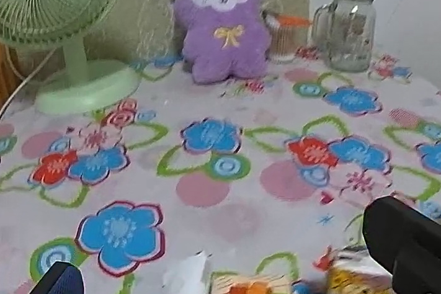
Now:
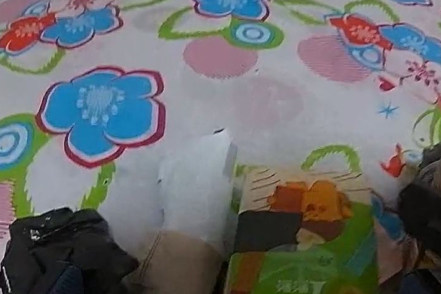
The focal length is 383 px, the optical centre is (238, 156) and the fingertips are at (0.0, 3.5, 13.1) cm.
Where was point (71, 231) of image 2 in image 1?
out of view
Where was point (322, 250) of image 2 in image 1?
out of view
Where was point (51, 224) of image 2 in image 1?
out of view
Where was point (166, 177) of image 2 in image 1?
[167, 283]
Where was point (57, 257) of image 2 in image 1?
out of view
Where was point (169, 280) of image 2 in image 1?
out of view
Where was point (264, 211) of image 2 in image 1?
out of view
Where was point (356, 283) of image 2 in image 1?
out of view
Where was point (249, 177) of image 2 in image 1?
[214, 282]
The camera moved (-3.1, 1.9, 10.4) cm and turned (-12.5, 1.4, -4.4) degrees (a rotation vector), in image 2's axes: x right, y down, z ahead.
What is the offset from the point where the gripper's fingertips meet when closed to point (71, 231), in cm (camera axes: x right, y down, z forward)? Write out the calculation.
In image 1: out of view, so can't triangulate
Depth by eye ≈ 13.5 cm
Right of the camera ≈ -6.4 cm
Down from the camera ≈ 2.9 cm
Offset = (right, down, depth) - fingertips = (-6.4, 2.9, 13.5) - (0.0, 3.5, 13.1) = (-6.4, -0.6, 0.4) cm
Between the fingers? no
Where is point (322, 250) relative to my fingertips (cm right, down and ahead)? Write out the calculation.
In image 1: out of view, so can't triangulate
Depth by eye ≈ 12.7 cm
Right of the camera = (x - centre x) · depth / focal length = (322 - 238) · 12.7 / 383 = 2.8 cm
Down from the camera = (y - centre y) · depth / focal length = (250 - 156) · 12.7 / 383 = 3.1 cm
Offset = (right, down, depth) - fingertips = (2.8, 3.1, 12.7) - (0.0, 3.5, 13.1) = (2.8, -0.4, -0.4) cm
Between the fingers? maybe
